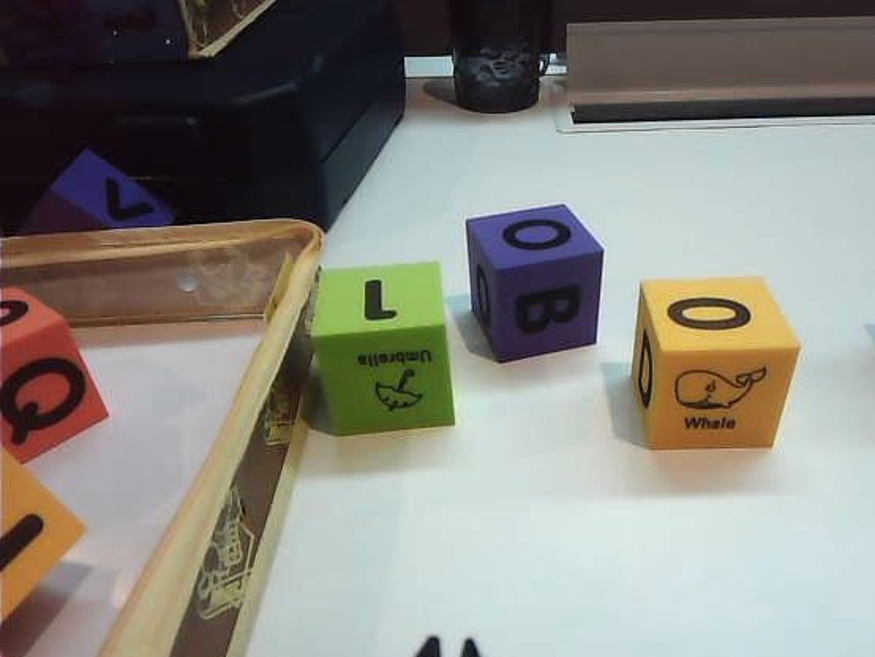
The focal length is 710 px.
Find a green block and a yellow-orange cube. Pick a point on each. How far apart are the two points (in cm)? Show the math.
Green block: at (381, 346), depth: about 27.3 cm
Yellow-orange cube: at (717, 346), depth: about 25.9 cm
Gap in the image plane: about 12.4 cm
Depth gap = 27.3 - 25.9 = 1.4 cm
Total distance = sqrt(gap in the image plane^2 + depth gap^2) = sqrt(12.4^2 + 1.4^2) = 12.5 cm
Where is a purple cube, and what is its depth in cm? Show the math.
Position in the image: (534, 259)
Edge pixels: (526, 211), (549, 351)
Span in pixels = sqrt((549 - 526)^2 + (351 - 211)^2) = 142 px
True span: about 6.8 cm
Depth = focal length * true span / span in pixels = 710 * 6.8 / 142 = 34.0 cm
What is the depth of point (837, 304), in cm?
37.1
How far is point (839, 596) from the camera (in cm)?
23.5
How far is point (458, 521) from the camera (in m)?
0.263
